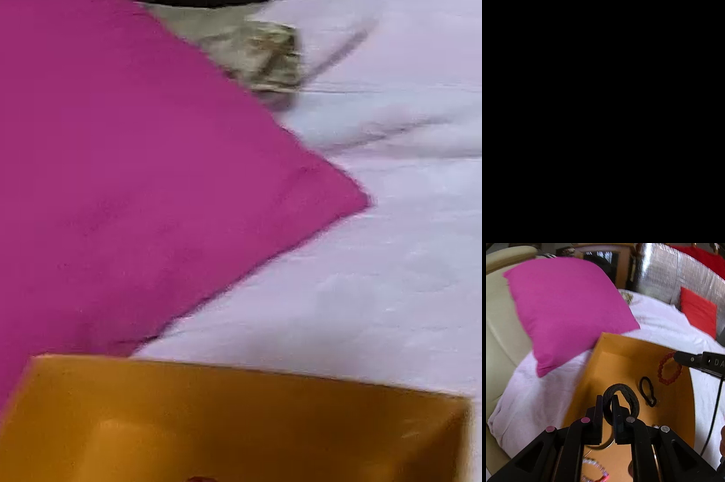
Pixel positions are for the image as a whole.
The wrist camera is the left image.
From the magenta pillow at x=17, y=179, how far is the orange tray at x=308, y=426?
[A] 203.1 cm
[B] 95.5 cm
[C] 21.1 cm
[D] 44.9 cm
C
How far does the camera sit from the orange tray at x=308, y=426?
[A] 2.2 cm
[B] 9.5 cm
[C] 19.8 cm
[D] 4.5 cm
C
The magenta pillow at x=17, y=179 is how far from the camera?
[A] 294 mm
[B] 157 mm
A
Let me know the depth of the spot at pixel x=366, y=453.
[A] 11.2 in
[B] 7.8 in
B
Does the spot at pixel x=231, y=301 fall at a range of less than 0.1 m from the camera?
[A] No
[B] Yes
A
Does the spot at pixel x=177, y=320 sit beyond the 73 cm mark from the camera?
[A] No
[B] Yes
A
